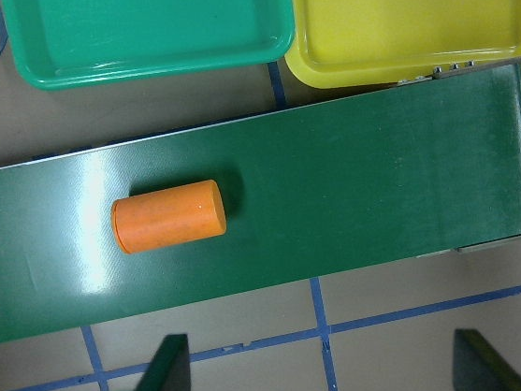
Q1. Can you tell how far the plain orange cylinder is from the camera? I need it in m.
A1. 0.337 metres

Q2. What size is the plain orange cylinder along its longest edge? I need it in m.
A2. 0.085 metres

Q3. Teleop here, how wide is the plain orange cylinder so I can set the jaws? I need it in m.
A3. 0.045 metres

